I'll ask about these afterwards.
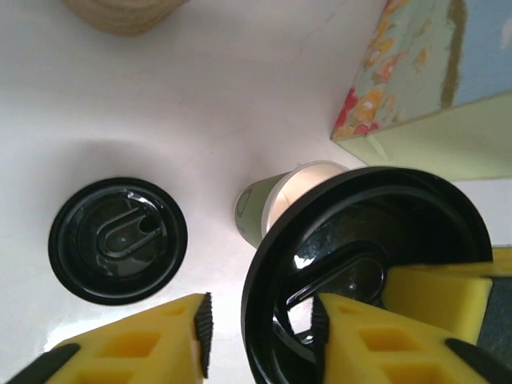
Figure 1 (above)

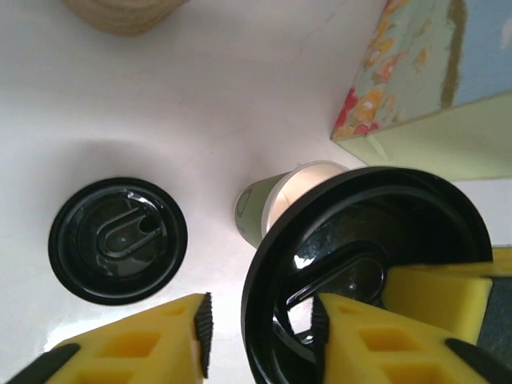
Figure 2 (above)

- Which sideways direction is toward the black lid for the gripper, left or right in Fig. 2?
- Left
